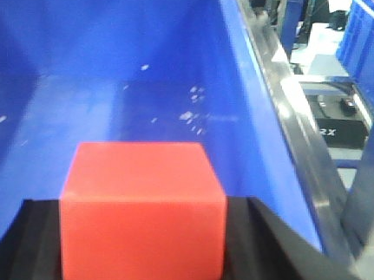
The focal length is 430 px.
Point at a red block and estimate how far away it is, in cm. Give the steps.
Location: (141, 231)
Opposite edges: (61, 237), (225, 237)
Size in pixels = 225 - 61 = 164 px
Real size ≈ 3.2 cm
Depth = focal length · real size / size in pixels = 430 · 3.2 / 164 = 8.4 cm
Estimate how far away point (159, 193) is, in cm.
8.3
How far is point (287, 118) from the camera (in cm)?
52.0
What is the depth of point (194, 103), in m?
0.612
